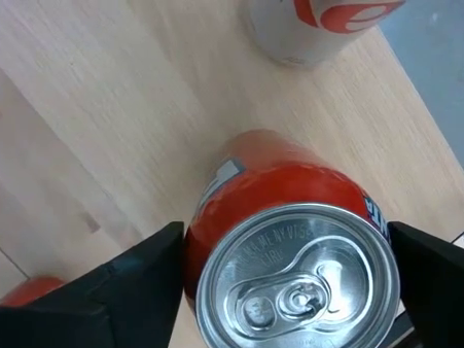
<question>Judging sizes from this photo as if everything were the same distance away, would you underestimate or overestimate the size of the Diet Coke can near x=304, y=29 relative to the red can near x=272, y=174?</question>
<answer>Underestimate</answer>
<question>When painting this scene from back to front, would the Diet Coke can near x=304, y=29 be painted before the red can near x=272, y=174?</question>
<answer>Yes</answer>
<question>If this photo were rotated 180 degrees, which would then sit nearer the bottom edge, the red can near x=272, y=174 or the Diet Coke can near x=304, y=29?</question>
<answer>The Diet Coke can</answer>
